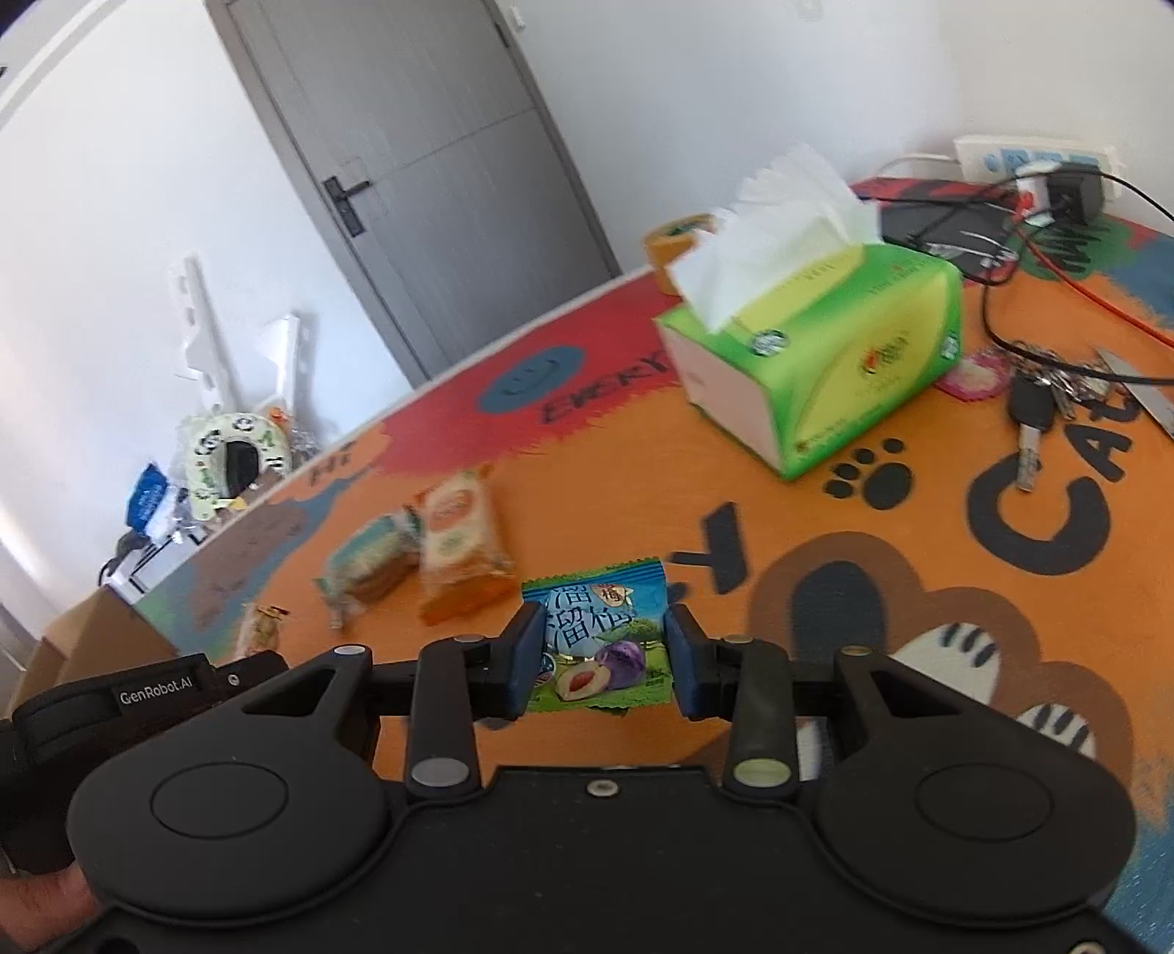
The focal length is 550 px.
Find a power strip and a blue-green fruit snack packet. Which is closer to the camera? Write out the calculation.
Power strip: at (984, 157), depth ≈ 37.0 cm
Blue-green fruit snack packet: at (605, 657), depth ≈ 12.9 cm
Depths: 12.9 < 37.0
Closer: blue-green fruit snack packet
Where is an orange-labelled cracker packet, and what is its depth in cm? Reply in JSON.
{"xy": [467, 571], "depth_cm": 24.2}
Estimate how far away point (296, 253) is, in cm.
146.6
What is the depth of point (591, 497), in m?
0.280
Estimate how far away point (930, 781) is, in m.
0.049
